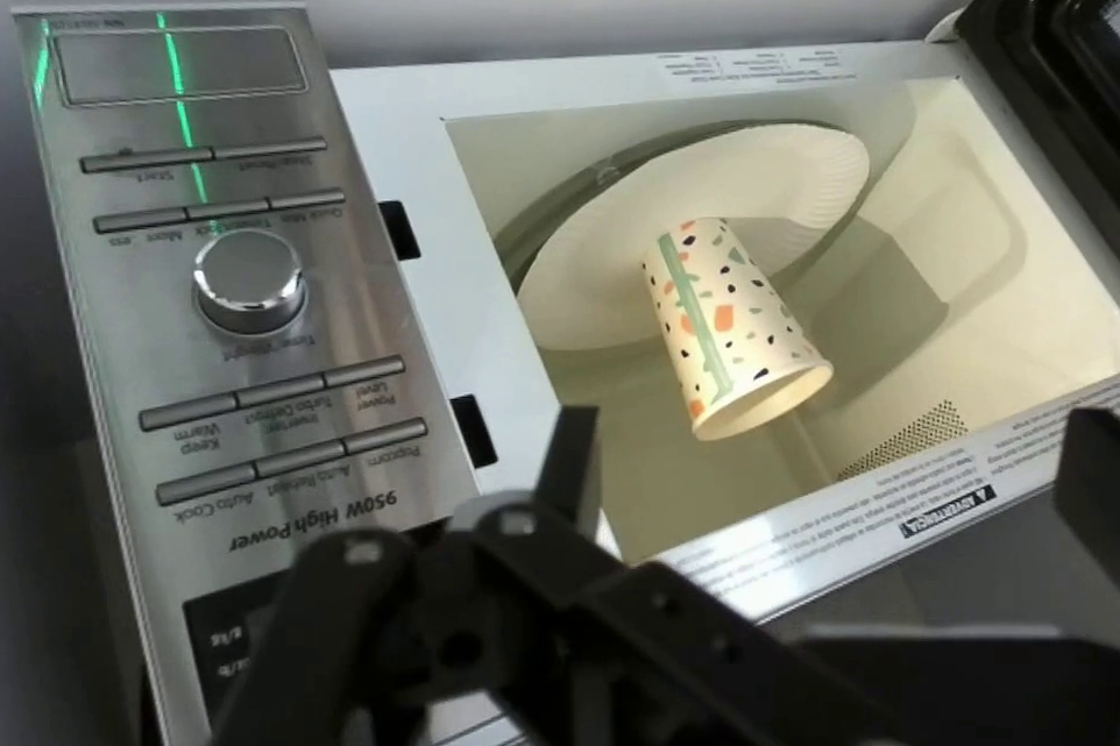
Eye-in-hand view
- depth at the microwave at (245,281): 24 cm
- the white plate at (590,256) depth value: 48 cm
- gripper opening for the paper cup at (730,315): 7 cm
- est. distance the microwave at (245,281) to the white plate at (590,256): 26 cm
